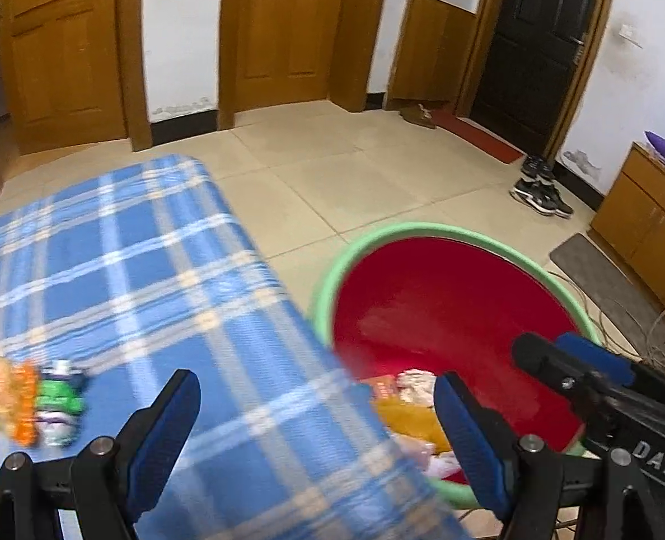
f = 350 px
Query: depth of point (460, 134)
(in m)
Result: ~2.119 meters
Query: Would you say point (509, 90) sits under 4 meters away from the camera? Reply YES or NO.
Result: YES
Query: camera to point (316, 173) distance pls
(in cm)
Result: ~142.5 centimeters
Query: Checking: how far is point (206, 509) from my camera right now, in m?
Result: ~0.118 meters
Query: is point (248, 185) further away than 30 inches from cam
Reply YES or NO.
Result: YES
